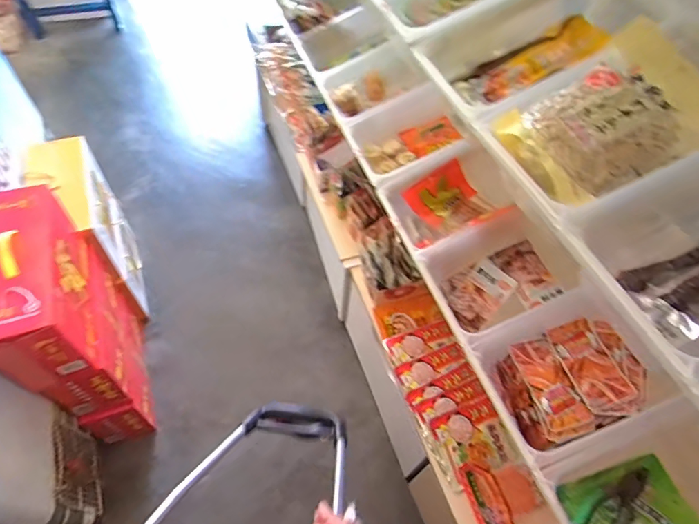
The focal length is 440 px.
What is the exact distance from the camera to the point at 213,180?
1708 mm

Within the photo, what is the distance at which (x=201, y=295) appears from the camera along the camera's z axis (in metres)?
1.450

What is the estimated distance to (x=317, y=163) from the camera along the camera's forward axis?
126.1 cm

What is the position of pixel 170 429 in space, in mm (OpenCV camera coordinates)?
(-493, 459, 1223)

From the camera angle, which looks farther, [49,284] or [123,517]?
[123,517]

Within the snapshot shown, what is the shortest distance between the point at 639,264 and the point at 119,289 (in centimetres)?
120.0

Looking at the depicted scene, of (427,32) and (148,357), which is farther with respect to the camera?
(148,357)

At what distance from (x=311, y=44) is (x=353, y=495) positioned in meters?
1.281

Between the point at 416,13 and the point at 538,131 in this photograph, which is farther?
the point at 416,13

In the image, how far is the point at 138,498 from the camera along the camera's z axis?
1113 millimetres

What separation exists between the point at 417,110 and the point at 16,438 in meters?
1.040

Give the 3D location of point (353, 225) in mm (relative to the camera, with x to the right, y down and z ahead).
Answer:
(11, -93, 1129)

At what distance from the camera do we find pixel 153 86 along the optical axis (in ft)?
7.097

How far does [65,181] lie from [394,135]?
2.749ft

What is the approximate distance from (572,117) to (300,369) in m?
1.047

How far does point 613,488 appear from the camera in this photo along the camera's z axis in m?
0.639

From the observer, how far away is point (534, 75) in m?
0.657

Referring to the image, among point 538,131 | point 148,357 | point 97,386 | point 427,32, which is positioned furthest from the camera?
point 148,357

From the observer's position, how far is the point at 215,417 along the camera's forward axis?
1.270 metres

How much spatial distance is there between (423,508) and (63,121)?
204.9 centimetres

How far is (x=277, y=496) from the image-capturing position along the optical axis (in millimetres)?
1155

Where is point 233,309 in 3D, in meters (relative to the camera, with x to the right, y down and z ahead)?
(-0.379, 0.156, 1.454)

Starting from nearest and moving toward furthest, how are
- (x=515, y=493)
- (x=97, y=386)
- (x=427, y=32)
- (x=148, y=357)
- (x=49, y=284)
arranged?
(x=427, y=32) < (x=49, y=284) < (x=515, y=493) < (x=97, y=386) < (x=148, y=357)
